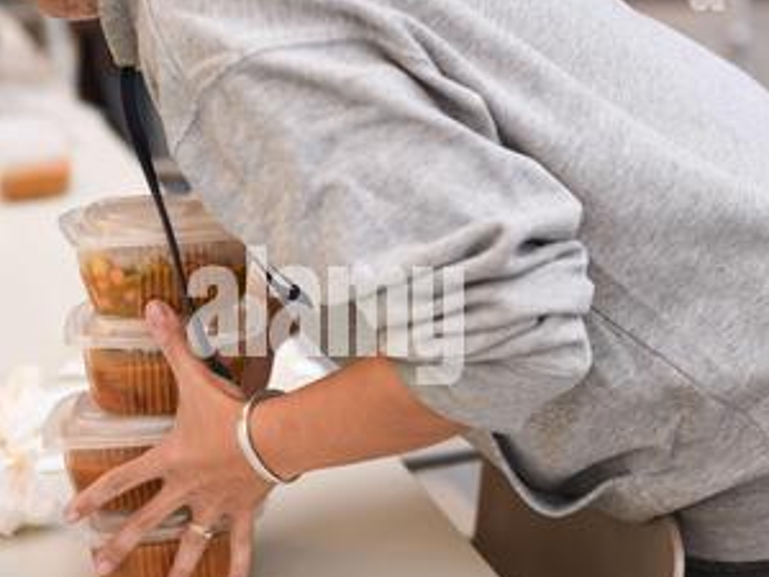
| lens-to-spot at pixel (767, 244) distance | 1.60 m |
| the spot at pixel (496, 1) depth | 1.53 m |
| the black cord depth from viewpoint | 1.62 m |
| the sweatshirt sleeve vs the crumpled paper towel closest | The sweatshirt sleeve |
| the clear plastic lid near (137, 334) observed depth | 1.66 m |
| depth at the plastic food container near (147, 255) | 1.65 m |
